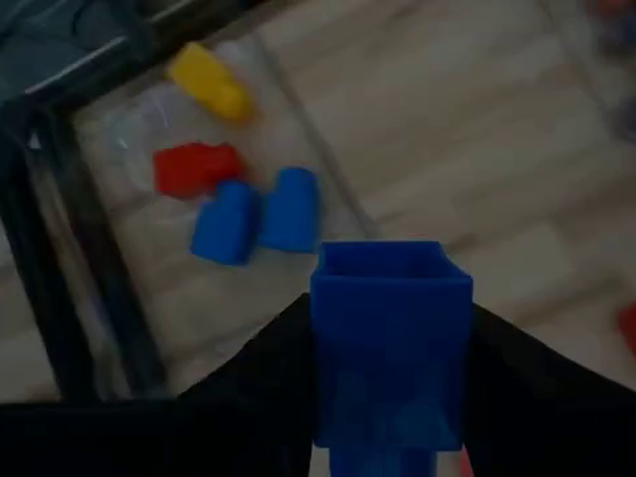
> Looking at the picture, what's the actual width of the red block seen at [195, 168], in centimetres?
Around 3.7 cm, I'd say.
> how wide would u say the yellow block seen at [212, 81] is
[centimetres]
3.2 cm, roughly.
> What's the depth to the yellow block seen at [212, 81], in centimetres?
Around 30.7 cm.
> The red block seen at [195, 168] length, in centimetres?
About 6.5 cm.
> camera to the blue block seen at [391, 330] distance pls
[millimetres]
83 mm or so.
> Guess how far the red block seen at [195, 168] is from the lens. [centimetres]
30.4 cm from the camera.
